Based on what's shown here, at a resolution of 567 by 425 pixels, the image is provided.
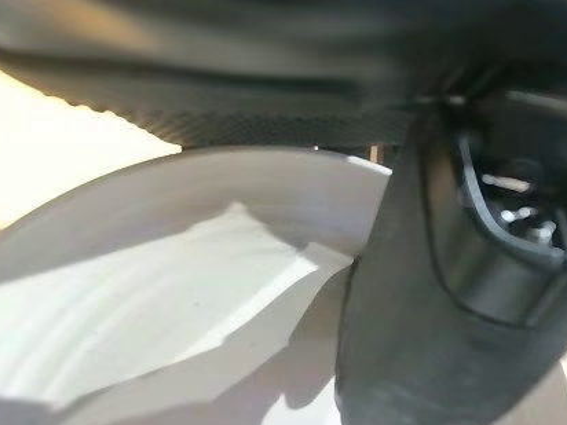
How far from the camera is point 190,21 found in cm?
5.3

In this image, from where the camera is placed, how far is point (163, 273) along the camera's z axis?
0.104 metres

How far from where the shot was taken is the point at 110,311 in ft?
0.338

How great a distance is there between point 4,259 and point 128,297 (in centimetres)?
2.7

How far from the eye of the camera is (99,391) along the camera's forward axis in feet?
0.336

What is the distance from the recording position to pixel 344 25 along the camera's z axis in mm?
52

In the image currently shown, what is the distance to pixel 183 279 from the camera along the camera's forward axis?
0.349 ft

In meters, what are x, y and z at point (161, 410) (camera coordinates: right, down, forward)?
(-0.030, 0.049, 0.103)

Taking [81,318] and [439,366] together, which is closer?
[439,366]

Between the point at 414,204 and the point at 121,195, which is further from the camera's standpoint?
the point at 121,195

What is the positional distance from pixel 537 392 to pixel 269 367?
68mm

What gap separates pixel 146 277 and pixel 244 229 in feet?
0.084

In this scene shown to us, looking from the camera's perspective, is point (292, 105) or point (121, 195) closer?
point (292, 105)

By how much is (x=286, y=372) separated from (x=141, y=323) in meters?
0.038

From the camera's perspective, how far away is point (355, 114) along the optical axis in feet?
0.208

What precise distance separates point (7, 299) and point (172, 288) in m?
0.032

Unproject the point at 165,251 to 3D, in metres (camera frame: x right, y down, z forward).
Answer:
(-0.027, 0.009, 0.101)

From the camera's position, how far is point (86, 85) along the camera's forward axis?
68 mm

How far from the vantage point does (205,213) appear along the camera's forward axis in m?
0.099

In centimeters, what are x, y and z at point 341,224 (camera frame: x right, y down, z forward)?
(1.5, 0.3, 10.5)

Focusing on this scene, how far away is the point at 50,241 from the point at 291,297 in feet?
0.178
